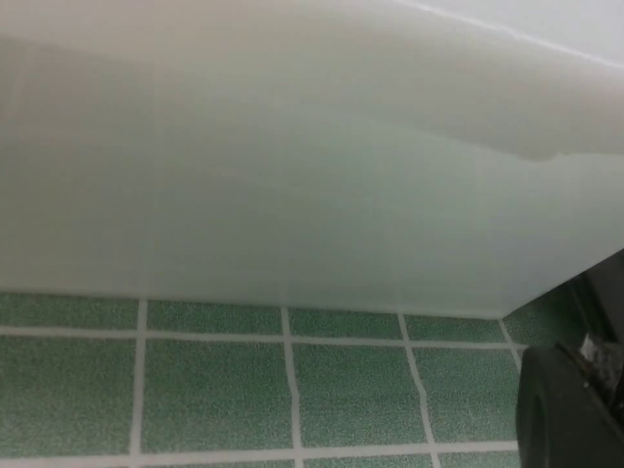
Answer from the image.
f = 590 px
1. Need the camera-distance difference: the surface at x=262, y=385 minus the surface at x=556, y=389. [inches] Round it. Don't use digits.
Four inches.
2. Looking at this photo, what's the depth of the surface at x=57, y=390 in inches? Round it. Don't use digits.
Seven inches.
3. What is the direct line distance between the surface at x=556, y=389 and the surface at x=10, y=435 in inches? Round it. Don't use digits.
Six inches.
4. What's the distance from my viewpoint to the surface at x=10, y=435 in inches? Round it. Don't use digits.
Seven inches.
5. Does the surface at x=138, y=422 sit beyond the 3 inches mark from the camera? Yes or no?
Yes.
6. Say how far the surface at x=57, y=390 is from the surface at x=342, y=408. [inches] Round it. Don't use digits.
Four inches.
